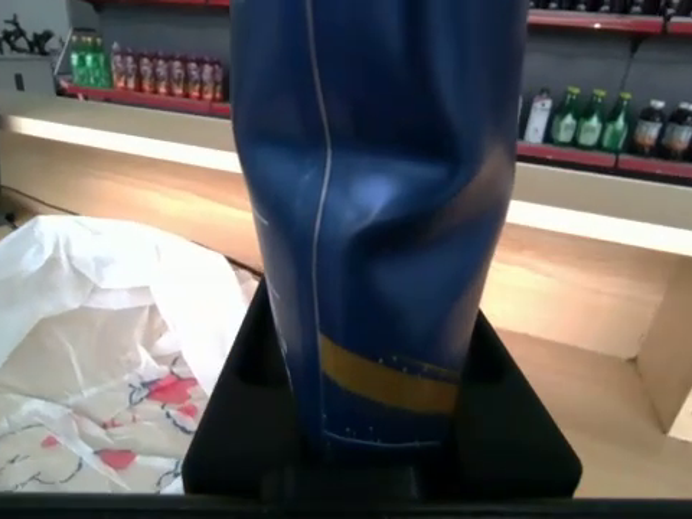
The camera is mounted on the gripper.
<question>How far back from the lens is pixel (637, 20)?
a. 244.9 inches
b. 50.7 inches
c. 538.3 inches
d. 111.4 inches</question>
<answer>b</answer>
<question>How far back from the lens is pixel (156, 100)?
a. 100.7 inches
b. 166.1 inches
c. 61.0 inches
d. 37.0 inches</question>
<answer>c</answer>
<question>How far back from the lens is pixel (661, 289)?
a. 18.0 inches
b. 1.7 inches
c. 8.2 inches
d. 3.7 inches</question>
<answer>a</answer>
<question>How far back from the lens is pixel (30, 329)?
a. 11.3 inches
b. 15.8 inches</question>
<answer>b</answer>
